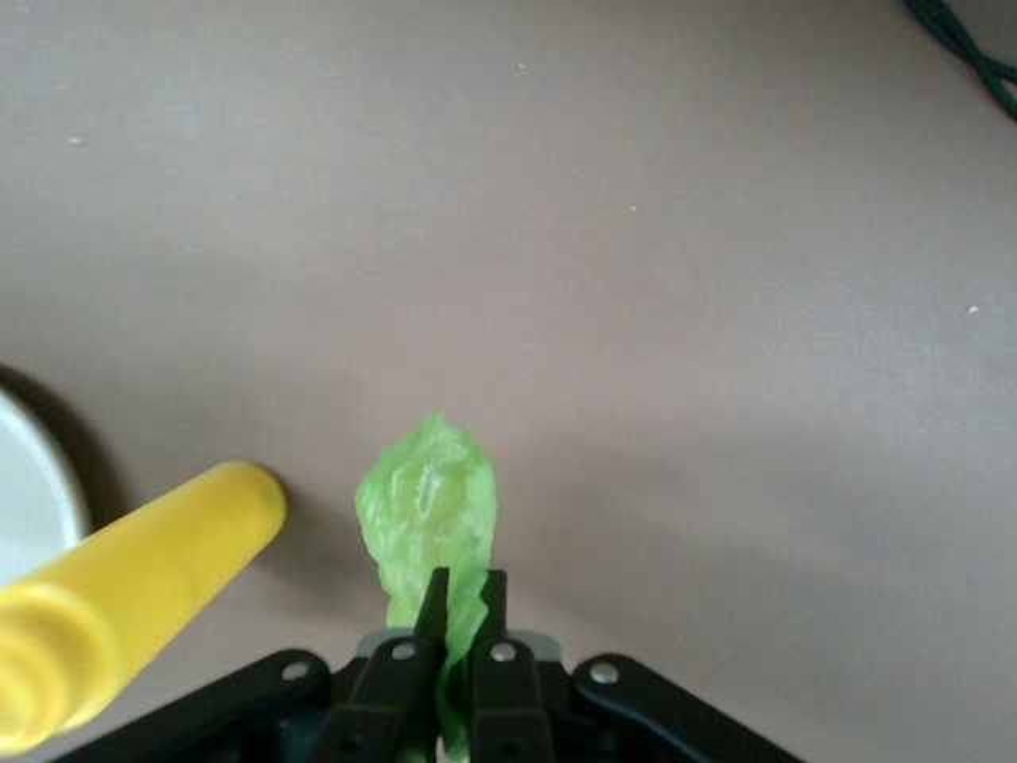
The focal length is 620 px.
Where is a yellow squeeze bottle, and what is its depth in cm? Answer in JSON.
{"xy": [86, 619], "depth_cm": 17.7}
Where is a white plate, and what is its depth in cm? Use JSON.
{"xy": [43, 512], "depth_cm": 30.1}
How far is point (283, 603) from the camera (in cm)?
31.4
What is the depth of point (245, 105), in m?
0.28
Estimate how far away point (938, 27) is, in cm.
26.5
